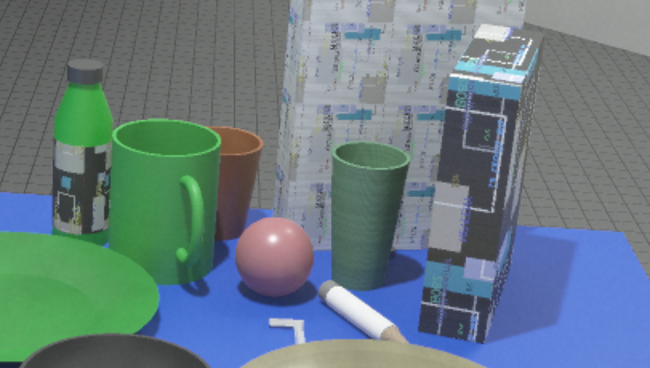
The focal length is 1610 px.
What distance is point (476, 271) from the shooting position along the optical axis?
127.0cm

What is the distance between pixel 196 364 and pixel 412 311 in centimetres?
26.8

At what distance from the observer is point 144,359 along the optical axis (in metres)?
1.15

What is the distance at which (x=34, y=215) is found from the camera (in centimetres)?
145.3

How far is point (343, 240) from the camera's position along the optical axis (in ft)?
4.42

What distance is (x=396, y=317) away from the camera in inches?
52.02

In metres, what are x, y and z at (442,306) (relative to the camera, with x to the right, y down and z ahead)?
(0.094, 0.098, 1.286)

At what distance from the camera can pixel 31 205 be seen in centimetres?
147.3

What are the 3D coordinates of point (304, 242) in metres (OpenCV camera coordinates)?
(-0.016, 0.048, 1.316)

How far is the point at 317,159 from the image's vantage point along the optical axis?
1400mm

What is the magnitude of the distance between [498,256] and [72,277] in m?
0.35

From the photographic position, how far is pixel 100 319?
1.26 m

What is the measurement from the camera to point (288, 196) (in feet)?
4.61

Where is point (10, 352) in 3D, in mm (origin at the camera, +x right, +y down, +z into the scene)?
(-233, 125, 1184)
